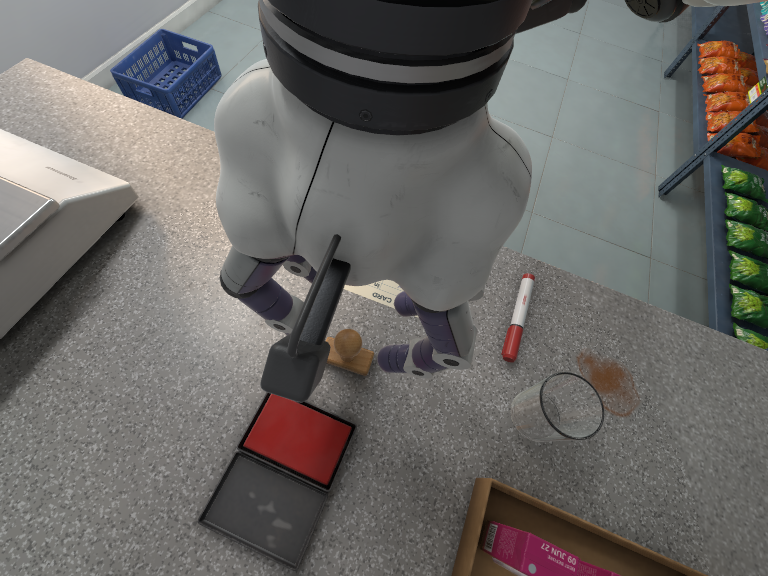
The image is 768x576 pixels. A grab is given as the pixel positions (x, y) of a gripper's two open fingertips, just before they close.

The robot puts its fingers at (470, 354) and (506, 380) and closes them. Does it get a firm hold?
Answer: No

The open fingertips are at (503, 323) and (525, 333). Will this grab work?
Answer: Yes

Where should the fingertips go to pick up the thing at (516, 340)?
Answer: [[504, 312], [529, 322]]

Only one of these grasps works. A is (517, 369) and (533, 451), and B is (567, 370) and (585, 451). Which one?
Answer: B

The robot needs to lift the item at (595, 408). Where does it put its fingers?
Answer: [[539, 369], [575, 452]]

